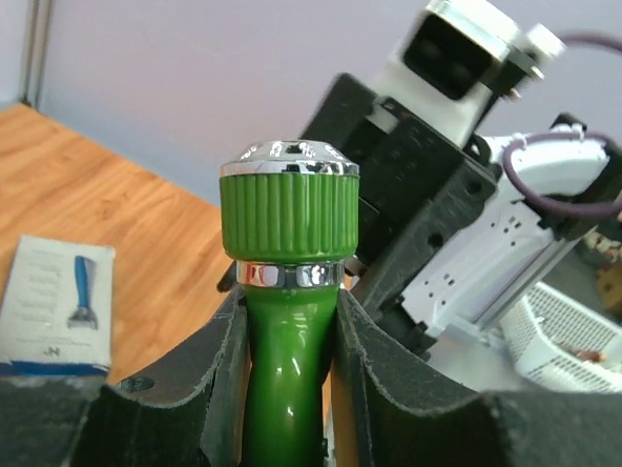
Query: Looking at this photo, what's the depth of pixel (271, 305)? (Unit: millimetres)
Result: Roughly 114 millimetres
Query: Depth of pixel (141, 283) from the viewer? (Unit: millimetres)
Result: Roughly 627 millimetres
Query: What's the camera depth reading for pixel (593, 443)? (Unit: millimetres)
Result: Roughly 32 millimetres
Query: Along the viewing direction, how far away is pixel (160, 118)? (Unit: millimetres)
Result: Roughly 863 millimetres
